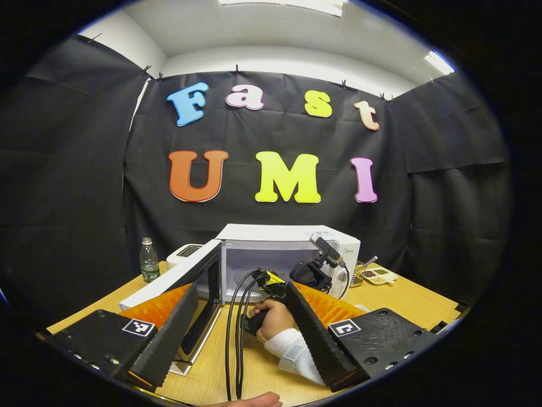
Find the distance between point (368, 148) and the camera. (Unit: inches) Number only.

38

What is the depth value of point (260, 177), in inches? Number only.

34

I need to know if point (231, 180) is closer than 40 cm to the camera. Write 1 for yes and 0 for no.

0

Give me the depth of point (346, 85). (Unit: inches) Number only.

38

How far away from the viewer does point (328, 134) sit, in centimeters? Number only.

94

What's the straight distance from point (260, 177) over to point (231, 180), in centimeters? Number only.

14

